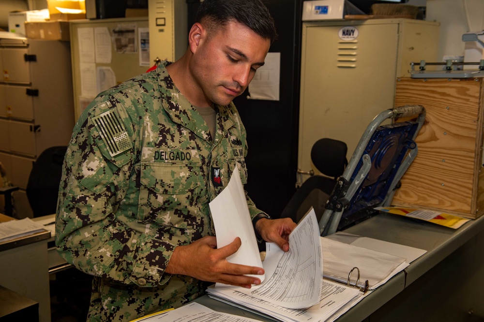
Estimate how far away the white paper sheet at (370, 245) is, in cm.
145.5
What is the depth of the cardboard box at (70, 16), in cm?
414.1
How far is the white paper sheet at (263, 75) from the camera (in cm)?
285.4
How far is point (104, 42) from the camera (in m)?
3.887
